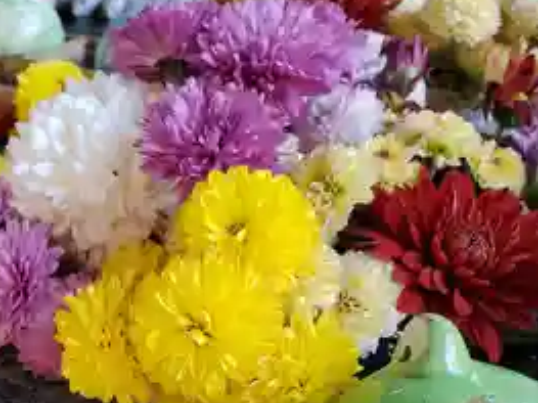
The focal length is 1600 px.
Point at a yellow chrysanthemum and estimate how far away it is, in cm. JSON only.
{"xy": [203, 326], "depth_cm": 50.0}
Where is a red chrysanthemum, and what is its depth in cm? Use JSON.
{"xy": [465, 254], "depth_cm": 51.4}
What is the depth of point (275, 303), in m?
0.501
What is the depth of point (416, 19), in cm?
65.5
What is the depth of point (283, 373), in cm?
50.4
